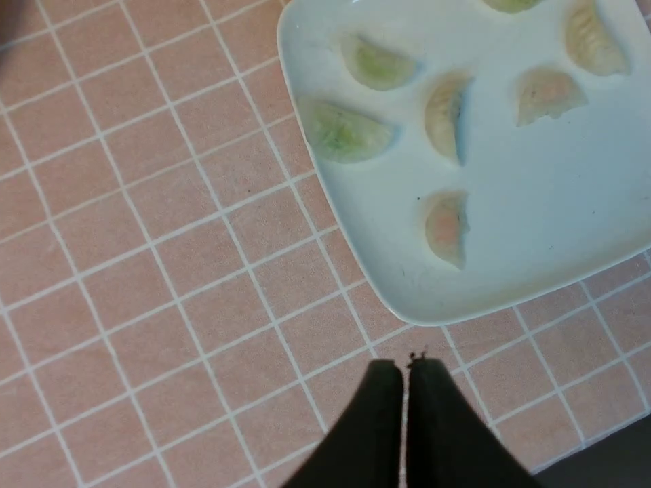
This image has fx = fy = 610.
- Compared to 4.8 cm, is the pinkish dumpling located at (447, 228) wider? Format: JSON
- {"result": false}
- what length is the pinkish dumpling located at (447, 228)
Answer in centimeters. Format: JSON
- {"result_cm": 4.5}
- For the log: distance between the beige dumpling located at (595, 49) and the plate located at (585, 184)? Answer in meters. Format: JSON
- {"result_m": 0.087}
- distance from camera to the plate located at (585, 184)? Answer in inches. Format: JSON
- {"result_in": 16.1}
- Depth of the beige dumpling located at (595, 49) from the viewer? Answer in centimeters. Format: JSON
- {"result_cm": 40.0}
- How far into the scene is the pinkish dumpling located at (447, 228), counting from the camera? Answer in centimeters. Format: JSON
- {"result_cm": 39.1}
